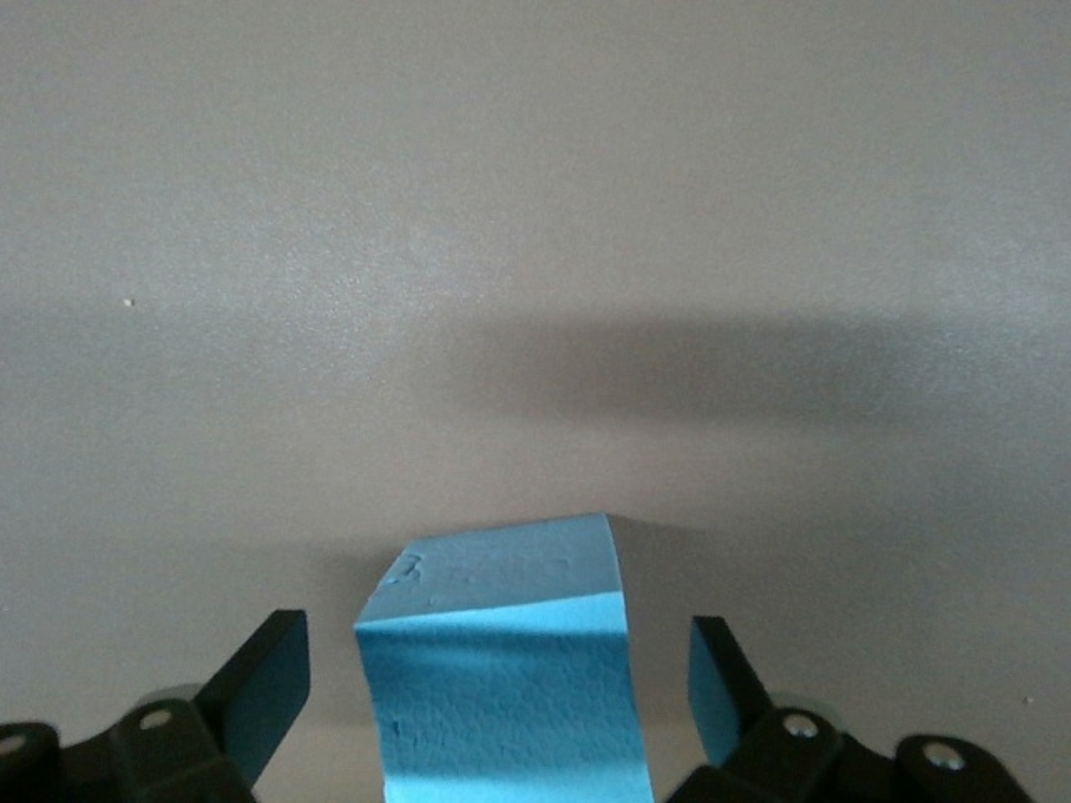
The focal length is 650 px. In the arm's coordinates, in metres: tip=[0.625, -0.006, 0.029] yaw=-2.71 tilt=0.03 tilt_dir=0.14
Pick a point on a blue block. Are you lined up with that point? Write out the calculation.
Blue block: at (492, 631)
Spot straight below the gripper: (500, 653)
Error right in the picture ~ 0.001 m
Error up in the picture ~ 0.018 m
Picture right, in the arm's axes = (cos(yaw), sin(yaw)) = (cos(-2.71), sin(-2.71)) = (-0.908, -0.418)
Picture up, in the arm's axes = (-sin(yaw), cos(yaw)) = (0.418, -0.908)
Move = error right * picture right + error up * picture up = 0.001 * (-0.908, -0.418) + 0.018 * (0.418, -0.908) = (0.007, -0.017) m
New position = tip + move = (0.625, -0.006) + (0.007, -0.017) = (0.632, -0.023) m
Distance to move = sqrt(0.007**2 + (-0.017)**2) = 0.018 m
Lined up (within 0.02 m)? 0.018 < 0.02, so yes
